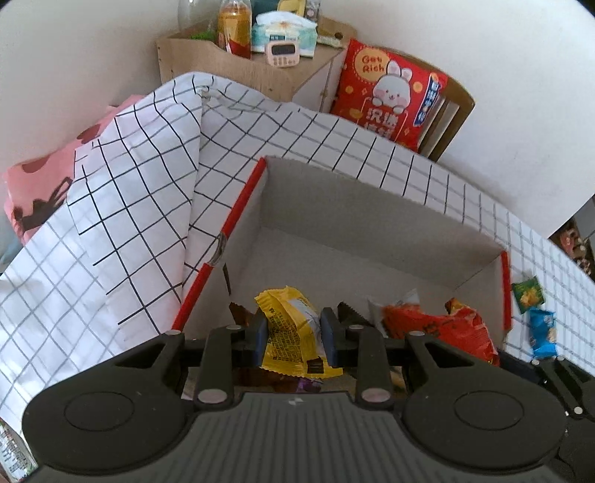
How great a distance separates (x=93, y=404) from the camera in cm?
4.5

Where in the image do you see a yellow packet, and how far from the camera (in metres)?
(292,327), 0.139 metres

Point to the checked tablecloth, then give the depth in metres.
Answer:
[141, 208], 0.316 metres

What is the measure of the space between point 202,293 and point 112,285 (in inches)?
6.36

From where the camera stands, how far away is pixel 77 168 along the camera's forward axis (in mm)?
332

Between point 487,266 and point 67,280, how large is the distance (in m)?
0.491

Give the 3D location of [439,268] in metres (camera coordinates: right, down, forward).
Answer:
(0.171, 0.024, 0.297)

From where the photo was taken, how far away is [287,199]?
0.935ft

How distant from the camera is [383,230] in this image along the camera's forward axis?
11.09 inches

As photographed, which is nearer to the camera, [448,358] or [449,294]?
[448,358]

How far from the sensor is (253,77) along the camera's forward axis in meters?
0.451

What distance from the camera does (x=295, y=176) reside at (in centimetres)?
25.9

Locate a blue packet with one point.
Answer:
(544, 331)

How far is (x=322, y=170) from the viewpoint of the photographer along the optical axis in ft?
0.809

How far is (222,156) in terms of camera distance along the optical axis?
1.260 ft

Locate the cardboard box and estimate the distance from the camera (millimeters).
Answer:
(376, 223), 278 millimeters

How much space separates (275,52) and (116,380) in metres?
0.615

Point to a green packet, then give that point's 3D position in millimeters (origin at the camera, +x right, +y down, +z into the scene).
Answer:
(527, 295), at (373, 77, 325)

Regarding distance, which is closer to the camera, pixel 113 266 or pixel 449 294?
pixel 113 266

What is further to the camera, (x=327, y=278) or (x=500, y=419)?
(x=327, y=278)

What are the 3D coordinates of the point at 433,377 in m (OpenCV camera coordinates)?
(0.036, 0.034, 0.060)

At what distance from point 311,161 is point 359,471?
0.403 m
